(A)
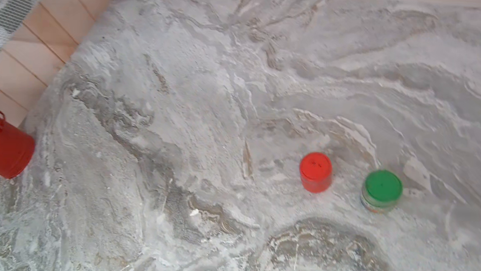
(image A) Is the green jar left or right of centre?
right
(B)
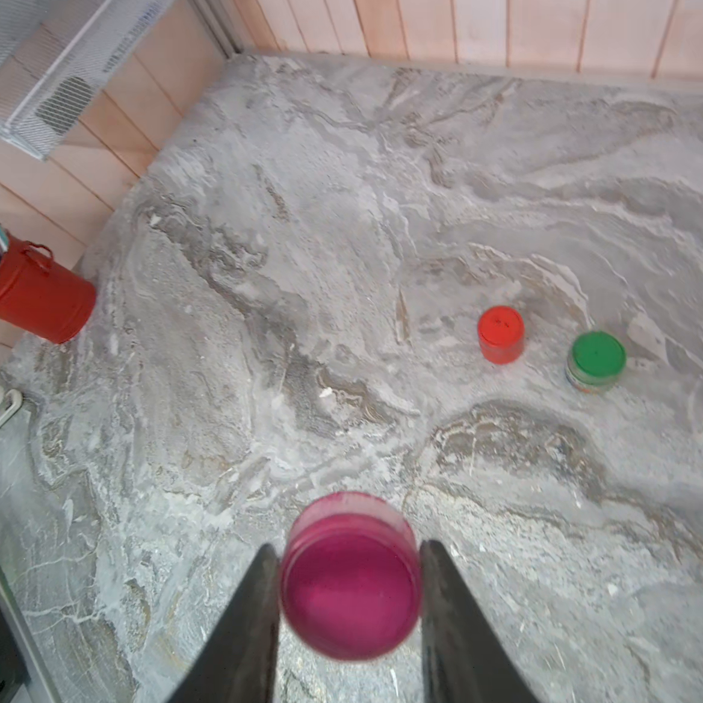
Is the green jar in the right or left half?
right
